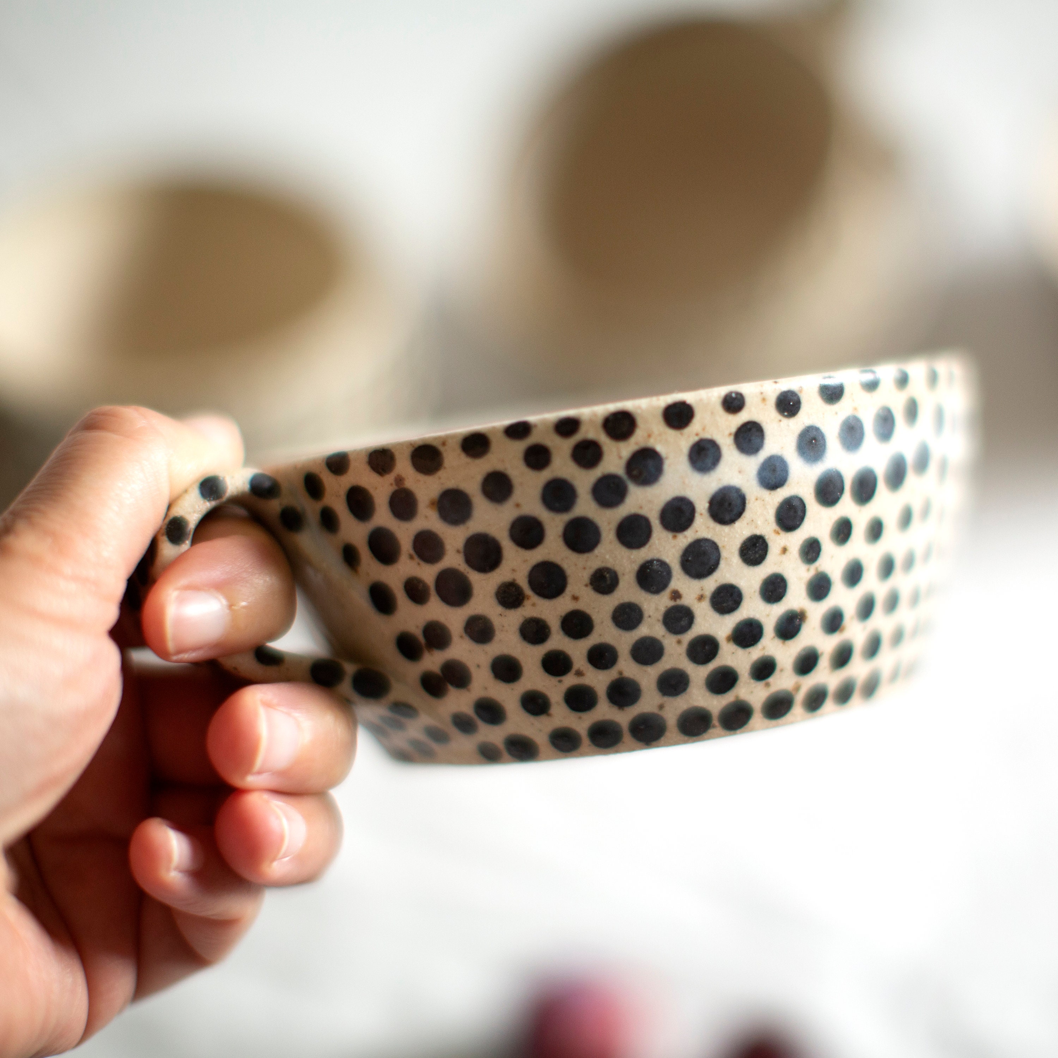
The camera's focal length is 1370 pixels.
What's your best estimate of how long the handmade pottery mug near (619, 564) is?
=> Estimated 13.5 cm.
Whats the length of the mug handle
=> Best guess, 4.7 cm.
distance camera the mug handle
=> The camera is 24.3 cm from the mug handle.
